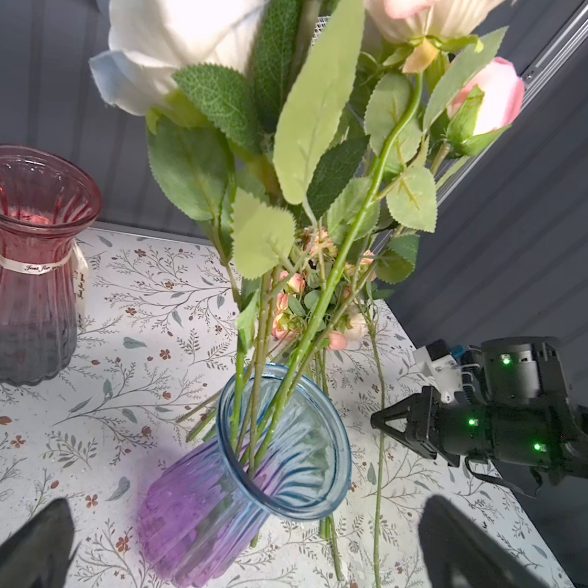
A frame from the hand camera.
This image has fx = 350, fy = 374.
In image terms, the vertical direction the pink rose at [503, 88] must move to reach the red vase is down.
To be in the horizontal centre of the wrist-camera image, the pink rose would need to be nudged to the left.
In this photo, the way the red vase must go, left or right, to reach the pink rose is right.
